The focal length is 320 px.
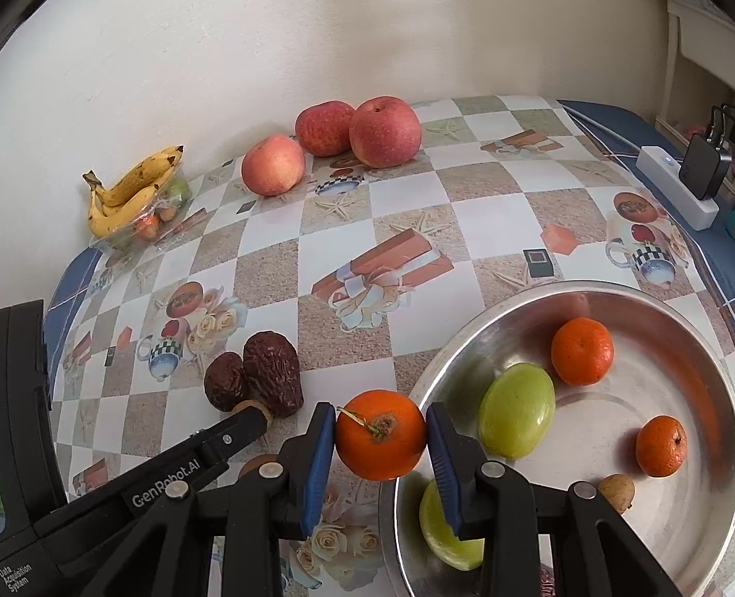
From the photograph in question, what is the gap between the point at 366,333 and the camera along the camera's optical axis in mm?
209

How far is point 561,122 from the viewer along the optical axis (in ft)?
1.002

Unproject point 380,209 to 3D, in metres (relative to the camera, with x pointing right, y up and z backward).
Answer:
(0.011, 0.077, -0.265)

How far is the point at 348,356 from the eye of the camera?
20.3cm

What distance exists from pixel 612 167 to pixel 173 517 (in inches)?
16.24

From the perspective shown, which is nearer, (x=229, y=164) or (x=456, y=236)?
(x=456, y=236)

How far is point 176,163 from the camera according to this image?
37.7 centimetres

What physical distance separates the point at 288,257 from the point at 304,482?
0.212m

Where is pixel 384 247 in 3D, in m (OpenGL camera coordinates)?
(0.013, 0.039, -0.239)

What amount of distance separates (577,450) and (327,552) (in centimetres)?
15.5

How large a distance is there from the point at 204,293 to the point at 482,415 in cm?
25.8

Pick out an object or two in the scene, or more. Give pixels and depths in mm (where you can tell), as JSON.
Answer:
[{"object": "smooth round tangerine", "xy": [380, 435], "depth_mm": 101}, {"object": "steel bowl", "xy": [708, 347]}]

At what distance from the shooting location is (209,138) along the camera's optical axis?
1.333 ft

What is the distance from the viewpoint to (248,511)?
0.191 ft

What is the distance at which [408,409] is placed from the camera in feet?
0.360

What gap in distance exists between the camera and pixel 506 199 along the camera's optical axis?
0.773 ft

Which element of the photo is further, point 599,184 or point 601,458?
point 599,184

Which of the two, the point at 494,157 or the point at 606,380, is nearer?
the point at 606,380
